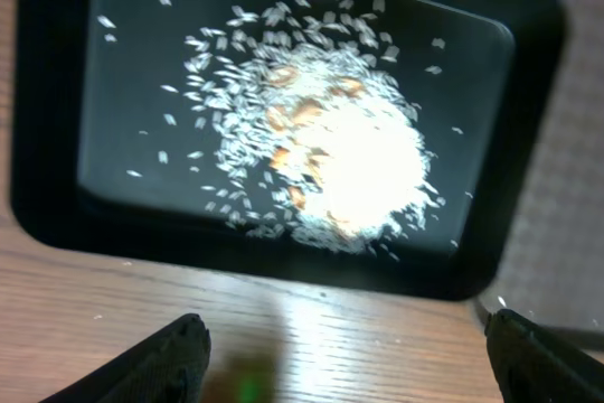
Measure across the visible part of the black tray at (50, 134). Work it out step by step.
Physical size ≈ 27.8 cm
Edges: (12, 150), (531, 150)
Size in the image = 531 − 12 = 519 px
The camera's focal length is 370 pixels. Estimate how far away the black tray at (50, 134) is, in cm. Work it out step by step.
Distance = focal length × physical size ÷ size in the image = 370 × 27.8 ÷ 519 = 19.8 cm
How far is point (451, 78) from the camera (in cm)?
23.2
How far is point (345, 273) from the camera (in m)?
0.235
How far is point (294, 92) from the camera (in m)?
0.219
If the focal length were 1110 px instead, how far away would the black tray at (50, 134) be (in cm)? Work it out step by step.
Distance = focal length × physical size ÷ size in the image = 1110 × 27.8 ÷ 519 = 59.5 cm
